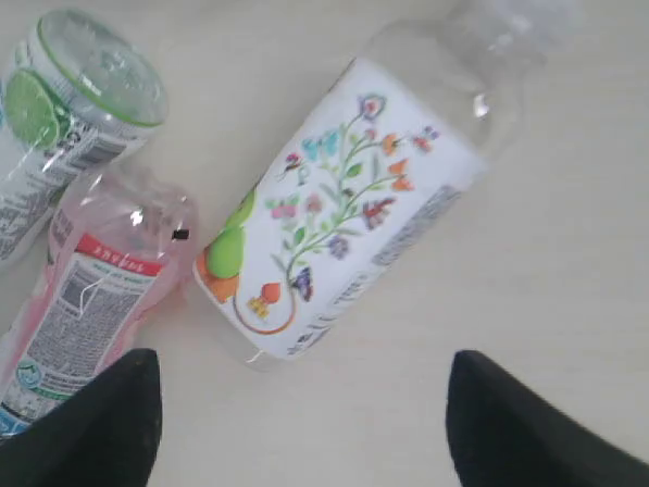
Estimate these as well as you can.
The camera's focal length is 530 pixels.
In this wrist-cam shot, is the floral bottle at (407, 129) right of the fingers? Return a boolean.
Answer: true
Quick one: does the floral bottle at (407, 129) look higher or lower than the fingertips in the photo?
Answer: higher
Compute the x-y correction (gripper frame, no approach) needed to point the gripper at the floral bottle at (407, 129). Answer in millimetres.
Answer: right by 36 millimetres, then up by 44 millimetres
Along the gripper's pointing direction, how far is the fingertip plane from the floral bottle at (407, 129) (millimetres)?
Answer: 78 millimetres
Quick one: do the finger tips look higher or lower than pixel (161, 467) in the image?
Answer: higher
